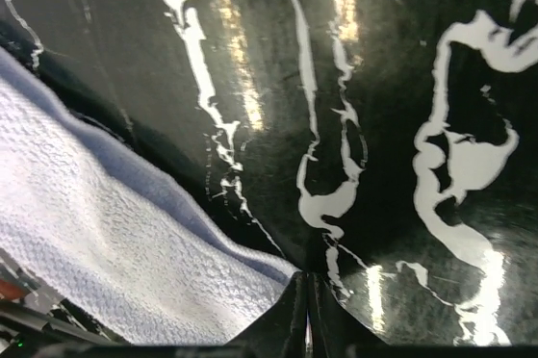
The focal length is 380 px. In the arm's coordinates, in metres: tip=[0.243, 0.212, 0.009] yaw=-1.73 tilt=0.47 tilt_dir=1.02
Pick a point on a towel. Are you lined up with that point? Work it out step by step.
Towel: at (94, 220)
Where the gripper would land: (310, 276)
Gap right in the image: about -0.095 m
Gap up in the image: about 0.011 m
Image right, in the arm's axes = (cos(yaw), sin(yaw)) = (cos(-1.73), sin(-1.73)) = (-0.159, -0.987)
Image up, in the arm's axes = (-sin(yaw), cos(yaw)) = (0.987, -0.159)
Move = gap right * image right + gap up * image up = -0.095 * (-0.159, -0.987) + 0.011 * (0.987, -0.159) = (0.026, 0.092) m
New position = tip + move = (0.243, 0.212) + (0.026, 0.092) = (0.269, 0.304) m
Length of the move = sqrt(0.026^2 + 0.092^2) = 0.096 m
Lined up (within 0.02 m)? 0.096 >= 0.02, so no
